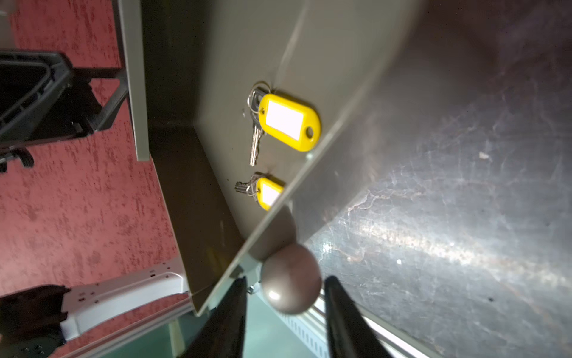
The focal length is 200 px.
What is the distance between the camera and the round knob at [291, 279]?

8.2 centimeters.

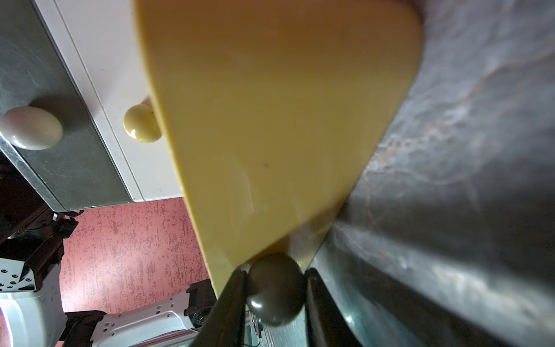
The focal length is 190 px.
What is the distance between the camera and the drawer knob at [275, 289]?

8.3 centimeters.

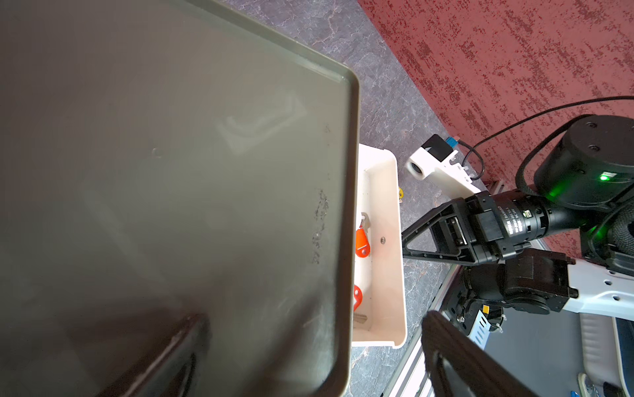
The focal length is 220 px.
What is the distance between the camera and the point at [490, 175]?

63.1 centimeters.

